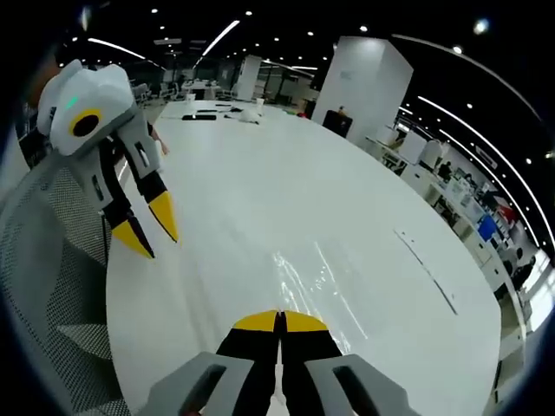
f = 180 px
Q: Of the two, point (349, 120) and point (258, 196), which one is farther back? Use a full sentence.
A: Measured from the camera, the farther of point (349, 120) and point (258, 196) is point (349, 120).
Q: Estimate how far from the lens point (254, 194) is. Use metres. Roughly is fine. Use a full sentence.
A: From where the picture was taken, point (254, 194) is about 0.3 meters away.
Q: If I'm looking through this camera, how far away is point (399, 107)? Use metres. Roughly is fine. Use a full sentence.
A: Point (399, 107) is at a depth of 2.0 meters.
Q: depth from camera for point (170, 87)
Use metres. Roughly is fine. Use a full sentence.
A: Point (170, 87) sits 3.3 meters from the camera.
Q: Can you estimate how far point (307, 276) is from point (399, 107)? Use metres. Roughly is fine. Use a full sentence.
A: A string stretched from point (399, 107) to point (307, 276) would measure 3.2 meters.
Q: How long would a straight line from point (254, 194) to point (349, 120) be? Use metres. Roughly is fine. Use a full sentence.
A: Point (254, 194) and point (349, 120) are 2.4 meters apart.
